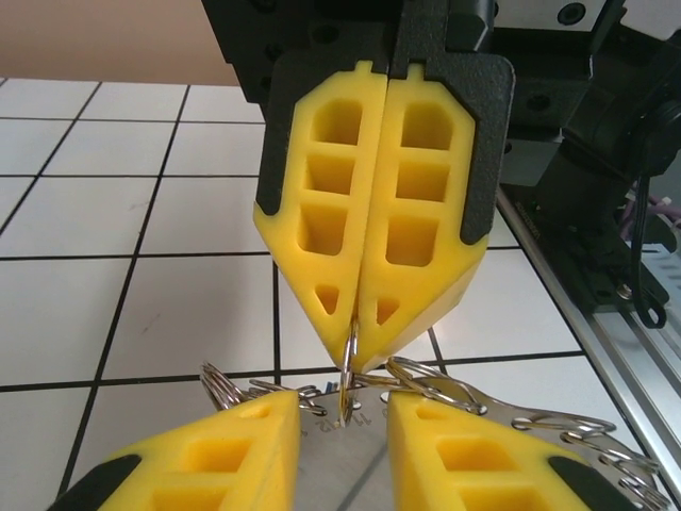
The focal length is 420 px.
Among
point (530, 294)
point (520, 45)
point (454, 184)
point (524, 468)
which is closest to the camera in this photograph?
point (524, 468)

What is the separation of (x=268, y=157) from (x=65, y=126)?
428 millimetres

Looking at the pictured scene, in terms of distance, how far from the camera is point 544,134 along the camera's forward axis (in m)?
0.128

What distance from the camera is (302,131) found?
0.301 feet

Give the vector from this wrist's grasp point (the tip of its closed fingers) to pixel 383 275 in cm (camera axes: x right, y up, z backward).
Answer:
(0.8, 3.1, 0.6)

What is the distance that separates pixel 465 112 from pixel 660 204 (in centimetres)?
39.9

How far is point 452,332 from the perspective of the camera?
27.8cm

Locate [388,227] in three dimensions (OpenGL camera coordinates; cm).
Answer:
(1.1, 0.7, -9.0)

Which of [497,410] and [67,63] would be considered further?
[67,63]

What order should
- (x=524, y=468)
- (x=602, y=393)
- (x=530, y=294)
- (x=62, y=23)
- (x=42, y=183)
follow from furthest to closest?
(x=62, y=23) > (x=42, y=183) > (x=530, y=294) > (x=602, y=393) > (x=524, y=468)

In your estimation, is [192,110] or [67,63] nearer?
[192,110]

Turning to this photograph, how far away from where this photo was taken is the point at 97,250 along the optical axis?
0.992 feet

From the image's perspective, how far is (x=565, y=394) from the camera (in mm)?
252

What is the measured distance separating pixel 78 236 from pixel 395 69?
0.303m

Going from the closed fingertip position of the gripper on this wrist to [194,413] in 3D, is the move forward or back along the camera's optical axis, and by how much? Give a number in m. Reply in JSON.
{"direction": "forward", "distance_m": 0.132}

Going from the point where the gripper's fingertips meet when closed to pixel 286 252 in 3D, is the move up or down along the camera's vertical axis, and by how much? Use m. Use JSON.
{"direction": "up", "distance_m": 0.035}

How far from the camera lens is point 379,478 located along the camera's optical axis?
21.2cm

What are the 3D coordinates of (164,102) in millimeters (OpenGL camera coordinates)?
(-195, 174, -469)

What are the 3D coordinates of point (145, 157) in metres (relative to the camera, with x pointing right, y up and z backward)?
(-0.181, 0.094, -0.392)

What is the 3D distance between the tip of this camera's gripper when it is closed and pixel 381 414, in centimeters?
15.2

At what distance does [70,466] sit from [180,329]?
0.088 metres

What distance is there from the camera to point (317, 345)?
0.262 m

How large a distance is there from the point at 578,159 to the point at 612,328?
12.4cm

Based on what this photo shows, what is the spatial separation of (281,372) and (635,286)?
0.248 meters

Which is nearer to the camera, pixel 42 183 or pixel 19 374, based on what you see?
pixel 19 374

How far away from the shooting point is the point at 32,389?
22.7cm

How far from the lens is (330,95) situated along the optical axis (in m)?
0.091
